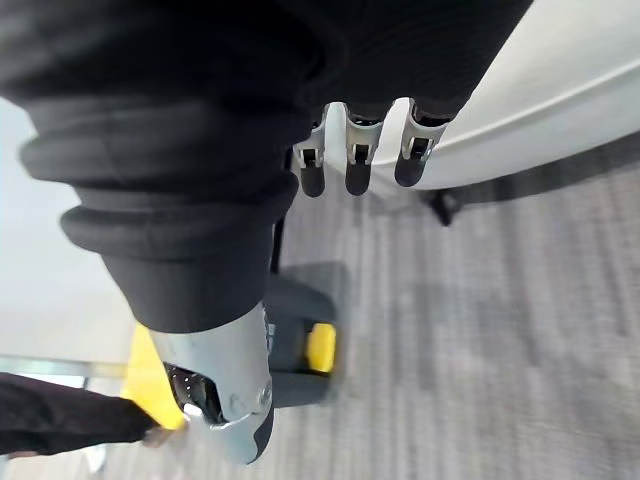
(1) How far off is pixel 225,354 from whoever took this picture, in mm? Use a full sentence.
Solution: Relative to the camera, pixel 225,354 sits at a depth of 71 mm.
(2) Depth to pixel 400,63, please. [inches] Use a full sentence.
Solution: Looking through the camera, pixel 400,63 is about 2.8 in away.
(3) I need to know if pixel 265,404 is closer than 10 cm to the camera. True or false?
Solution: True
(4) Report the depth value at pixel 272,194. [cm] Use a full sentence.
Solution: From the viewpoint of this photo, pixel 272,194 is 6.3 cm away.
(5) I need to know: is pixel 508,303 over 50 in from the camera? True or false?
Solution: False
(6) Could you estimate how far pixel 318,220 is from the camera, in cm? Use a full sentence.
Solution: Pixel 318,220 is at a depth of 101.4 cm.
